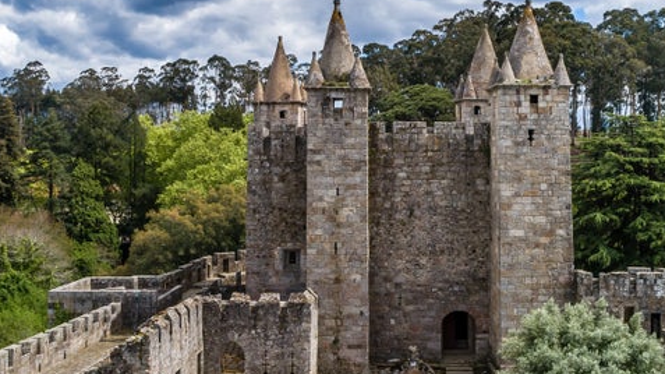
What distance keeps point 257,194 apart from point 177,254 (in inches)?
663

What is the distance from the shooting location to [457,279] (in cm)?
2776

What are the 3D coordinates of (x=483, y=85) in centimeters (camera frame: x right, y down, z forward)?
(558, -374, 2996)

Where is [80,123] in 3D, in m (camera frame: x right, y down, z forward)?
(-19.41, -4.86, 62.41)

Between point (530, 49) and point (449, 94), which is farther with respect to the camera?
point (449, 94)

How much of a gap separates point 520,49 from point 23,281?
1036 inches

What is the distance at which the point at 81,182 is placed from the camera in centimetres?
5176

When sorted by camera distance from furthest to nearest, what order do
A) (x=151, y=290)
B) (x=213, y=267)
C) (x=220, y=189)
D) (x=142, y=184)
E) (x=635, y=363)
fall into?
(x=142, y=184) > (x=220, y=189) > (x=213, y=267) > (x=151, y=290) > (x=635, y=363)

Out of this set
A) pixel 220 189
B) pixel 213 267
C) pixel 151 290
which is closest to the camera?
pixel 151 290

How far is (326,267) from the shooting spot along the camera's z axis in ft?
86.6

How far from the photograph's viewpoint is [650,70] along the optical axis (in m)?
70.1

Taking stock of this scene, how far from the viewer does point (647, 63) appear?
71.1 m

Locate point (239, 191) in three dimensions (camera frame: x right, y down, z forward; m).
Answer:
(-5.30, 0.29, 45.77)

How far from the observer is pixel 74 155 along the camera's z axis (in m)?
60.2

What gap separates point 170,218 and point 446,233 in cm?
2138

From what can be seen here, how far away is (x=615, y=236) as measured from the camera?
3039cm

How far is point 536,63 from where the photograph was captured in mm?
25887

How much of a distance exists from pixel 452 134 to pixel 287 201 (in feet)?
20.3

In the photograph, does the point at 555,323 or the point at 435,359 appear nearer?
the point at 555,323

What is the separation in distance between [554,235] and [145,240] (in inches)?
1029

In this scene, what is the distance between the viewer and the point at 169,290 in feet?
107

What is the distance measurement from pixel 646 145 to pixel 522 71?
7.74m

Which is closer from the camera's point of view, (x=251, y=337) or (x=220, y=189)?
(x=251, y=337)
